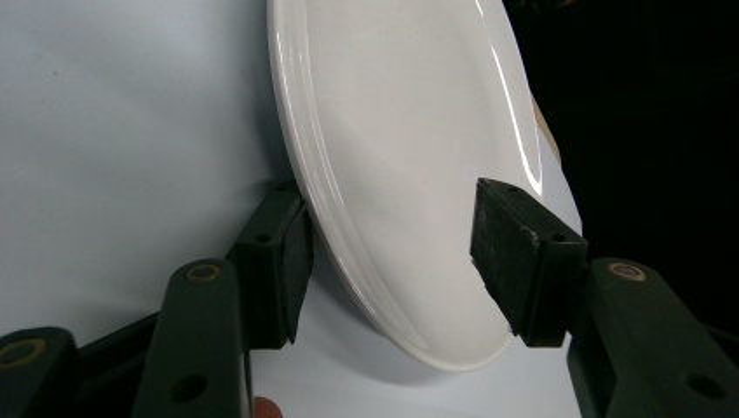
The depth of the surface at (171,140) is 8.0 centimeters.
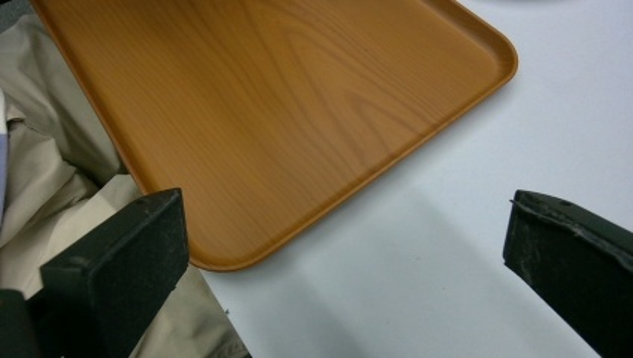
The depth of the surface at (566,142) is 21.3 centimeters.
